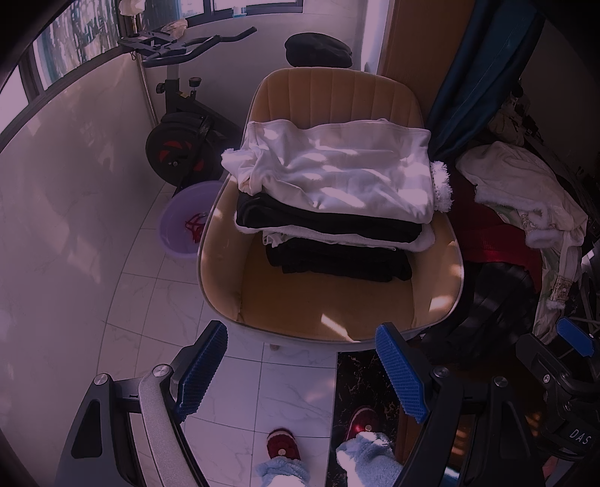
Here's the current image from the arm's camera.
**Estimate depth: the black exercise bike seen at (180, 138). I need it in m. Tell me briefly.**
Close to 0.829 m.

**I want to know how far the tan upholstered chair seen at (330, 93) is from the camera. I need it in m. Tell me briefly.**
Looks like 0.419 m.

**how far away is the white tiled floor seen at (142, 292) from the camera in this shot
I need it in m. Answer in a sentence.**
The white tiled floor seen at (142, 292) sits about 0.923 m away.

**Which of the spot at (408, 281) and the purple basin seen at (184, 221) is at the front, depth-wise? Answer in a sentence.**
Pretty sure it's the spot at (408, 281).

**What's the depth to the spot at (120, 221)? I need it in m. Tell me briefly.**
Maybe 0.922 m.

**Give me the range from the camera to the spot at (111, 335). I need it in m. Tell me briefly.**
Somewhere near 0.806 m.

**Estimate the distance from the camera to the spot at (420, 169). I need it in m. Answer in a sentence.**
The spot at (420, 169) sits about 0.385 m away.

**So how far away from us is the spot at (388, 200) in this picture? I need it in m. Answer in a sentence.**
It's 0.379 m away.

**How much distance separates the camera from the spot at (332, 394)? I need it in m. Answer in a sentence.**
That's 0.760 m.

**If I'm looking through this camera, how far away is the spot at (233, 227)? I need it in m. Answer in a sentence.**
I'd say 0.437 m.

